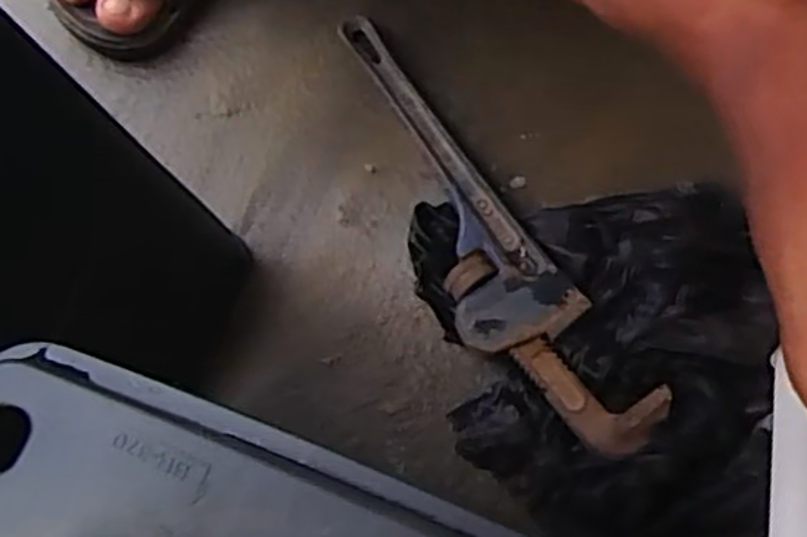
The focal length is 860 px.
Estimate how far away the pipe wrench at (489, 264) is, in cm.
45.0
